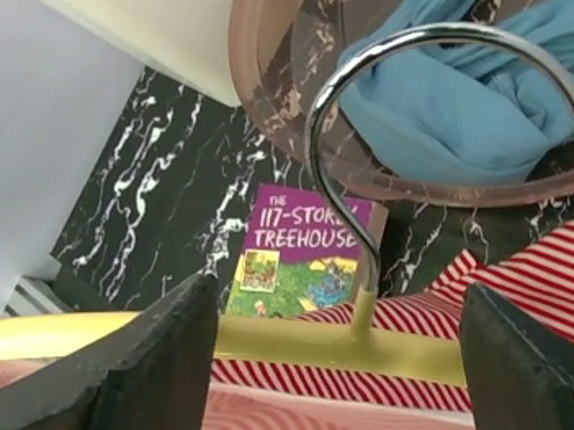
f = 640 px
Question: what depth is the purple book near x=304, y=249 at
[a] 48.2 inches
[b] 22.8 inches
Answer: [b] 22.8 inches

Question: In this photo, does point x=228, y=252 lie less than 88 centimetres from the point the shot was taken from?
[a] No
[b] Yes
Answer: [b] Yes

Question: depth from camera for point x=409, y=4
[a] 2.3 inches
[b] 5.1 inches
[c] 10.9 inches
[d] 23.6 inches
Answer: [d] 23.6 inches

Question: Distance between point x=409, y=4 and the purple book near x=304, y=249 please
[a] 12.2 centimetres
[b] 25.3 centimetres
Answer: [b] 25.3 centimetres

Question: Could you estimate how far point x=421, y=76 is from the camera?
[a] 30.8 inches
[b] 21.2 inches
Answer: [b] 21.2 inches

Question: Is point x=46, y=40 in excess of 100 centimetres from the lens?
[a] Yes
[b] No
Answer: [b] No

